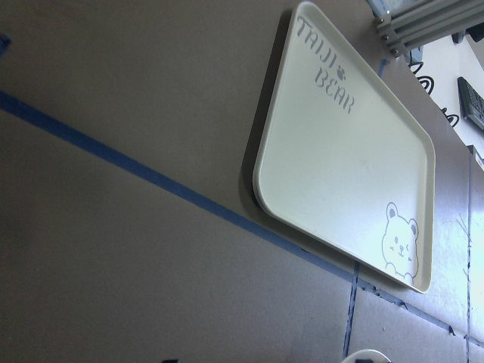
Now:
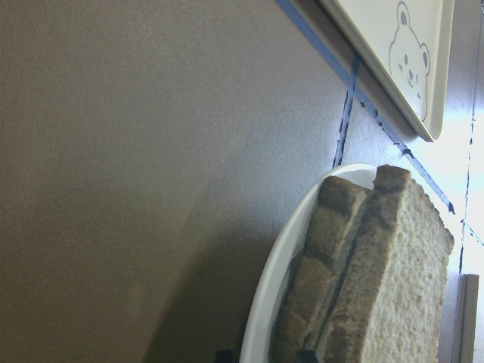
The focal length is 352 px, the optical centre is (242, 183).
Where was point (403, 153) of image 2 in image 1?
[399, 305]
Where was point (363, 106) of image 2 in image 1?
[364, 289]
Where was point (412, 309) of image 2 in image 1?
out of view
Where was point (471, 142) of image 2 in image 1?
[469, 266]
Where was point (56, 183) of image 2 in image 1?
out of view
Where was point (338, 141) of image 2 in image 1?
[347, 320]
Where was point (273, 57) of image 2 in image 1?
[306, 291]
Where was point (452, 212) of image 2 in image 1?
[452, 333]
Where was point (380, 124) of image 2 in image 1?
[378, 295]
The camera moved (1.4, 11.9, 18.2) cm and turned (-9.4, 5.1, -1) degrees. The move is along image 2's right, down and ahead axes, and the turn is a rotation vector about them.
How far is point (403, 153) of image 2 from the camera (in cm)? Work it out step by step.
Match in image 1: (399, 305)
Lens distortion: small
Without the rotation = (399, 305) rotated by (9.4, -5.1, 1) degrees = (356, 243)
Shift in y = 243 - 153 = 90 px
Pixels from centre = 243 - 183 = 60 px
Depth = (focal length * move down - pixels from centre * move ahead) / shift = (352 * 11.9 - 60 * 18.2) / 90 = (4188.8 - 1092) / 90 = 3096.8 / 90 = 34.4 cm
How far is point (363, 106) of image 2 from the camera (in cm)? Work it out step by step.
Match in image 1: (364, 289)
Lens distortion: small
Without the rotation = (364, 289) rotated by (9.4, -5.1, 1) degrees = (325, 228)
Shift in y = 228 - 106 = 122 px
Pixels from centre = 228 - 183 = 45 px
Depth = (focal length * move down - pixels from centre * move ahead) / shift = (352 * 11.9 - 45 * 18.2) / 122 = (4188.8 - 819) / 122 = 3369.8 / 122 = 27.6 cm
